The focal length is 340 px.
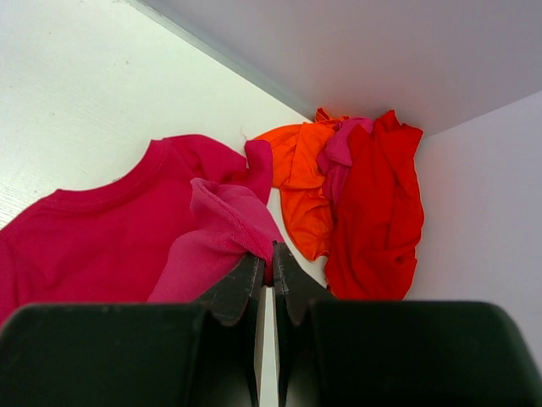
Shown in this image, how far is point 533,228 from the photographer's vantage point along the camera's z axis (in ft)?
1.316

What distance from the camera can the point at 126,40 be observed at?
0.493m

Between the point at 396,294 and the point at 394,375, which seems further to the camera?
the point at 396,294

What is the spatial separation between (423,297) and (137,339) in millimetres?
530

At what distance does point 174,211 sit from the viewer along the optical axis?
0.472 meters

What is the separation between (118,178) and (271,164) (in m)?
0.221

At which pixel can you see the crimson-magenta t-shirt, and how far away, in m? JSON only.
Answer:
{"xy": [102, 237], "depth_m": 0.422}

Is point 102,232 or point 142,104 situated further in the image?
point 142,104

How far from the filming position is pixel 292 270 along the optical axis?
0.106 m

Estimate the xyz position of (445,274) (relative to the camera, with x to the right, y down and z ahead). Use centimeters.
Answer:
(25.4, 10.3, 47.2)

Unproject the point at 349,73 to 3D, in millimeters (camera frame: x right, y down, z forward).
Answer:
(134, -211, 547)

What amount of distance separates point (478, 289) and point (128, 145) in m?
0.505

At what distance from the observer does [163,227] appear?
461 millimetres

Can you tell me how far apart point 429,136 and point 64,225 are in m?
0.610

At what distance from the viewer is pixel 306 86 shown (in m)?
0.602

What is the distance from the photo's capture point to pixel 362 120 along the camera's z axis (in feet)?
1.895

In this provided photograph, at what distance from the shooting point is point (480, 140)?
522 mm

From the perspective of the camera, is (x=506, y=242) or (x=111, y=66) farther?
(x=111, y=66)
